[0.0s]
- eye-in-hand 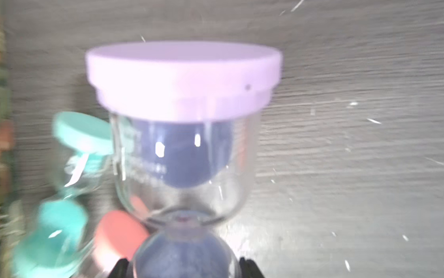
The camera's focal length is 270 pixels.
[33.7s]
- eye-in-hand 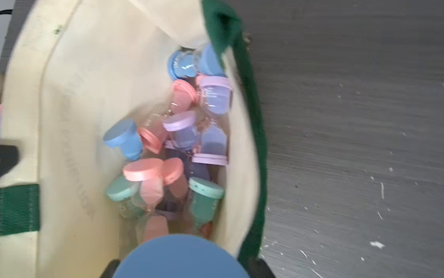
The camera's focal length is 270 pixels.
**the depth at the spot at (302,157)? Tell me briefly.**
I'd say 359 millimeters.

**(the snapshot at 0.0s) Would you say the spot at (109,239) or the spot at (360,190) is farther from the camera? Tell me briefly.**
That would be the spot at (360,190).

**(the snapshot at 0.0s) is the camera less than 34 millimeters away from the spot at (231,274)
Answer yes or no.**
No

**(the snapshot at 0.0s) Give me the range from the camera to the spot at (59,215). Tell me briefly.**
Roughly 177 millimeters from the viewpoint.

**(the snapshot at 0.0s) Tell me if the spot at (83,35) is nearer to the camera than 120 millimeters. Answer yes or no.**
No

